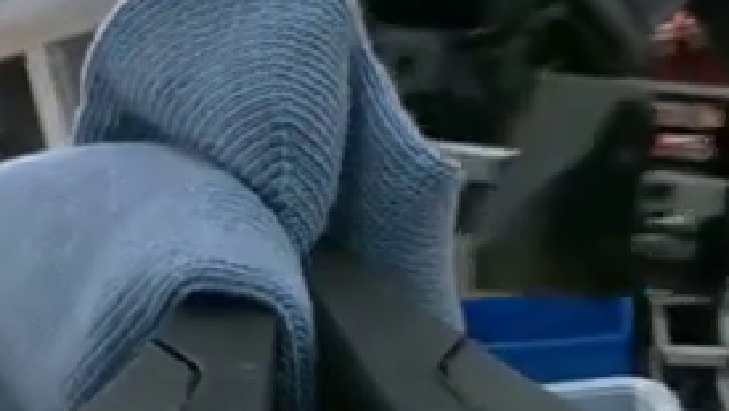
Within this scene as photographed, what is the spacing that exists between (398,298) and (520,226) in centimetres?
16.3

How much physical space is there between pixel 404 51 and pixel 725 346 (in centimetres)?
251.4

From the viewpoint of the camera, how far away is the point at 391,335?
0.078 m

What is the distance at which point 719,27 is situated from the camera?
1.951ft

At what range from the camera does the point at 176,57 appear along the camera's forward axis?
106mm

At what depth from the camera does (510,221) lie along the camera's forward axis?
24.3 cm

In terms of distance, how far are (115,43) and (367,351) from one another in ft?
0.184

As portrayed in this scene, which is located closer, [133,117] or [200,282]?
[200,282]

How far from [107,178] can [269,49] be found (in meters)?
0.025

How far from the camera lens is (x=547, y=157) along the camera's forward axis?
0.818ft

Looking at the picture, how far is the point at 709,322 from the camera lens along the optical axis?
8.493 ft

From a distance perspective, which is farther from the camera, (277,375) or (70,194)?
(70,194)

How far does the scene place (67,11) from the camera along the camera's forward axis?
542.1cm

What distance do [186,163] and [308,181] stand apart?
0.015 m

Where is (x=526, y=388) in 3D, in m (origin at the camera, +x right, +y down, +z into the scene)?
(0.012, 0.014, 0.071)

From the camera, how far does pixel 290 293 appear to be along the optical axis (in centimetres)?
8.7

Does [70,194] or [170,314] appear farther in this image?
[70,194]

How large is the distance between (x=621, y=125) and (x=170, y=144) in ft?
0.570

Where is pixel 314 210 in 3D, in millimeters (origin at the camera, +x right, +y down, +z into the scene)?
(-6, 1, 103)

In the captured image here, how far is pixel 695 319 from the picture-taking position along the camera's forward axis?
2.596 meters

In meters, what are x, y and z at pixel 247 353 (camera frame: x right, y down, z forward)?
(-0.010, 0.012, 0.072)
